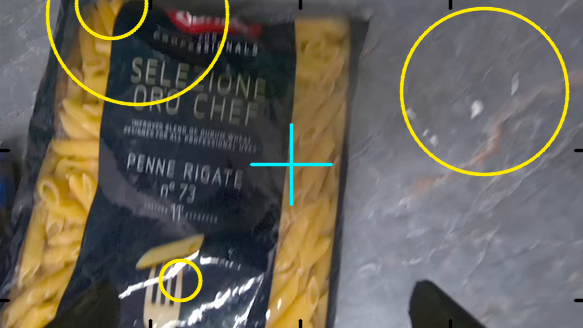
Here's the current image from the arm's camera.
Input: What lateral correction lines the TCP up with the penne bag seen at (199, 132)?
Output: left by 0.035 m
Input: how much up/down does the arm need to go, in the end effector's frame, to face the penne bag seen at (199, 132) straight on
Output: up by 0.008 m
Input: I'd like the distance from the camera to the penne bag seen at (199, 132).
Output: 0.165 m
